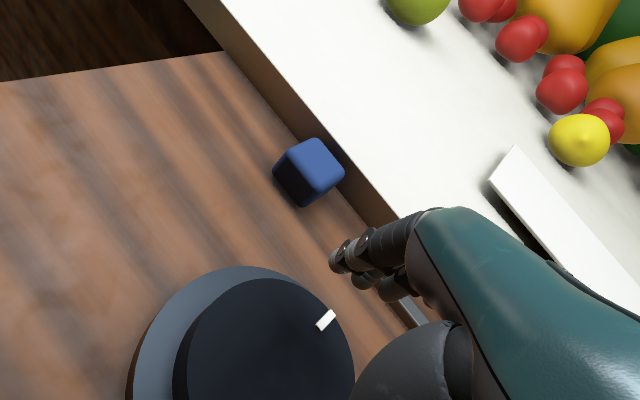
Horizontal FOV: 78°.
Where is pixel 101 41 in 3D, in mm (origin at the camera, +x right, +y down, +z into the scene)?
(-353, -256, 643)

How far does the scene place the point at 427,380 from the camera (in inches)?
3.50

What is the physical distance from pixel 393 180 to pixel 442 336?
1.078 ft

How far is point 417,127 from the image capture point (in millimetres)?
506

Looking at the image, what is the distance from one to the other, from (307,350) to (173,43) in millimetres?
412

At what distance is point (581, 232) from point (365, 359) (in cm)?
42.6

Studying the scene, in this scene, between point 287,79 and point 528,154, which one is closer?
point 287,79

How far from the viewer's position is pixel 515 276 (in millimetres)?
93

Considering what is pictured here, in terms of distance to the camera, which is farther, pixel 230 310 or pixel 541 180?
pixel 541 180

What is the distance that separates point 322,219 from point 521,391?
1.038ft

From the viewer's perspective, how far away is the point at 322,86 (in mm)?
432

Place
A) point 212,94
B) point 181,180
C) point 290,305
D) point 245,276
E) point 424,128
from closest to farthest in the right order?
point 290,305, point 245,276, point 181,180, point 212,94, point 424,128

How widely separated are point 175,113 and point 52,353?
210 millimetres

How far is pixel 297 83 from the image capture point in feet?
1.340

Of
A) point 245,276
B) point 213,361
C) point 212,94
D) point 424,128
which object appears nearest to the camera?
point 213,361

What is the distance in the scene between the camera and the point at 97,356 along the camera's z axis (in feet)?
0.747

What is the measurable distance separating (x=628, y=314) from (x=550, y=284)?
0.048 ft

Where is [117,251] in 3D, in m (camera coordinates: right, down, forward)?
(-0.134, 0.034, 0.264)

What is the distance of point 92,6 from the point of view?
62.1 centimetres

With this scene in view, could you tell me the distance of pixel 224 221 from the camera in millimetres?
322

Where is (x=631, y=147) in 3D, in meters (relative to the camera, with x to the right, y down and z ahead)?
(0.850, -0.143, 1.087)

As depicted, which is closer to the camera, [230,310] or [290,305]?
[230,310]

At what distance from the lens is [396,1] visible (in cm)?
63.1
